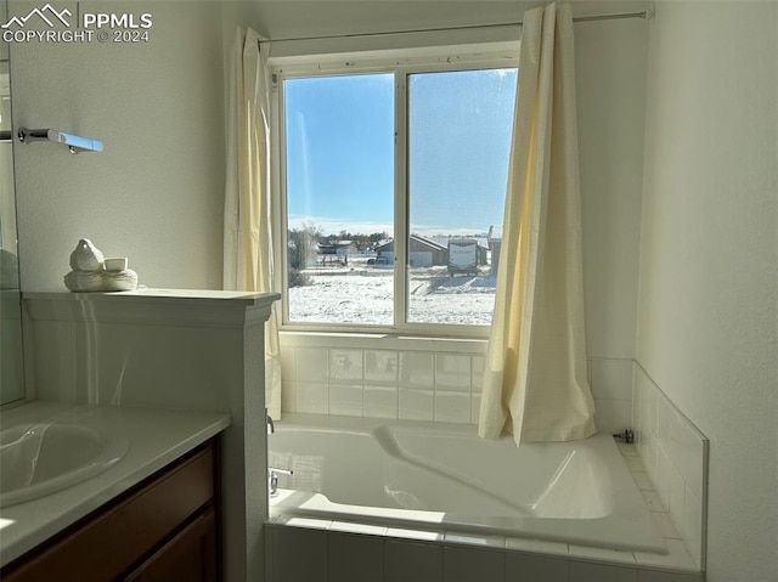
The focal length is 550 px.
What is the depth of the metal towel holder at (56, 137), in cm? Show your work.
Edge pixels: (17, 132), (103, 149)
Actual size ≈ 24.0 cm
Size in the image = √((103 − 17)² + (149 − 132)²) = 88 px
Depth = focal length × actual size / size in the image = 550 × 24.0 / 88 = 150.0 cm
